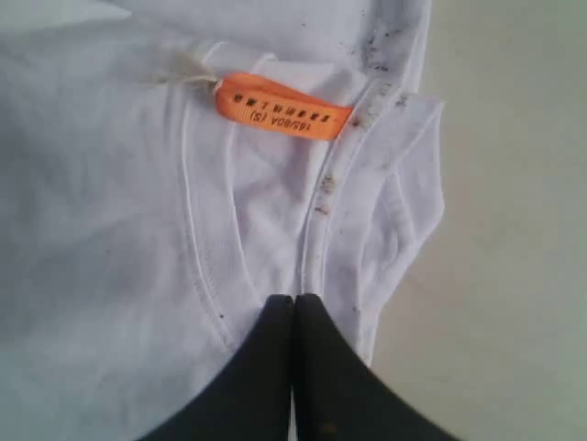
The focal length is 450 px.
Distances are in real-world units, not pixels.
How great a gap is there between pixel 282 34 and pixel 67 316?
6.22 inches

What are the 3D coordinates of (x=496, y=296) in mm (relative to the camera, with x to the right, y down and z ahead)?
(92, 41, 205)

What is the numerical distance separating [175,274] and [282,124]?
0.083 meters

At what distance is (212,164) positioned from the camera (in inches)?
7.99

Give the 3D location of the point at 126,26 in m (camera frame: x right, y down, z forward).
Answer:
(-0.072, -0.078, 0.198)

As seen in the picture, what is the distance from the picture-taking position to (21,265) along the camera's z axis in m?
0.200

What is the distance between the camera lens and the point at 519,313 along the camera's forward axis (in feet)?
0.671

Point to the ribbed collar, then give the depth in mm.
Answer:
(206,247), 205 mm

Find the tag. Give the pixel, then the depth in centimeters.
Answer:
(282, 107), 19.1 centimeters

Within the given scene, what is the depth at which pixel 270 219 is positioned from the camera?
8.03 inches

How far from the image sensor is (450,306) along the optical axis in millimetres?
207

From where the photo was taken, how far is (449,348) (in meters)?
0.208

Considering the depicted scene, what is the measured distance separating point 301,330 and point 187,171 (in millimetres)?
124

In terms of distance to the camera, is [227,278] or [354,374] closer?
[354,374]

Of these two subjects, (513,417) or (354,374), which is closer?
(354,374)

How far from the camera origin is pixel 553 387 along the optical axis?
20.5 cm

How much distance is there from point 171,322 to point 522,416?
0.165 m

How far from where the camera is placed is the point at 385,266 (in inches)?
8.09
